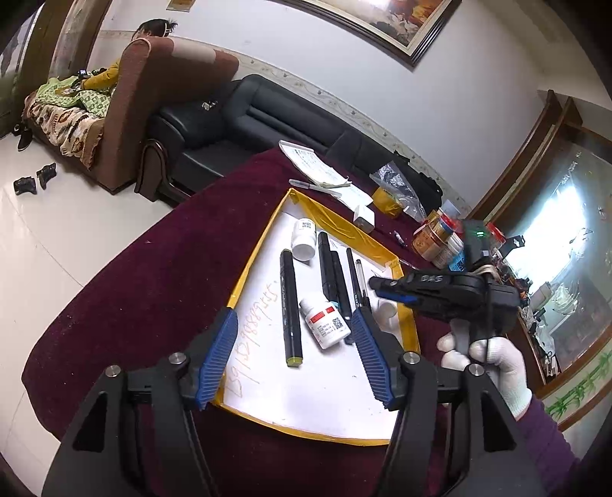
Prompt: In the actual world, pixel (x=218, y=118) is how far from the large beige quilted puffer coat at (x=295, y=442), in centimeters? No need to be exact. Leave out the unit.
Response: Large beige quilted puffer coat not visible

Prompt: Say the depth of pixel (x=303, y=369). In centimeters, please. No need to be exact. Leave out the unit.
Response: 20

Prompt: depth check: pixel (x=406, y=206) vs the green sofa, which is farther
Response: Not in frame

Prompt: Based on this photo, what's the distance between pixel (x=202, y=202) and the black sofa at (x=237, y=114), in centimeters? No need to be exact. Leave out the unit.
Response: 137

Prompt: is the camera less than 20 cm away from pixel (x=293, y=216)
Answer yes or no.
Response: No

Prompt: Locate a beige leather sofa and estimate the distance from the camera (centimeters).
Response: No beige leather sofa visible

